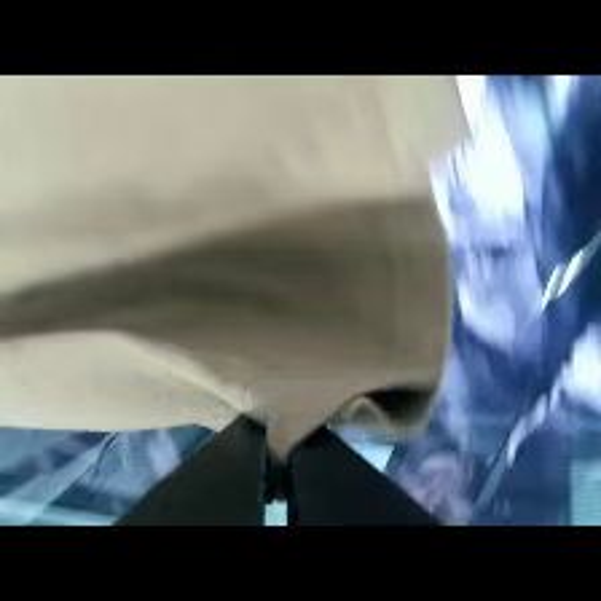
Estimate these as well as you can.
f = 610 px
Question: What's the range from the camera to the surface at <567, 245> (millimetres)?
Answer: 200 mm

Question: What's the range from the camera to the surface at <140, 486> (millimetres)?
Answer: 379 mm

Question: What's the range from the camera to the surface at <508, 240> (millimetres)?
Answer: 207 mm

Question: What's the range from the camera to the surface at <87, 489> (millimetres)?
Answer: 407 mm

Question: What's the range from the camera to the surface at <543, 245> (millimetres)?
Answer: 203 mm

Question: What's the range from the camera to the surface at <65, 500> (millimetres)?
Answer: 425 mm

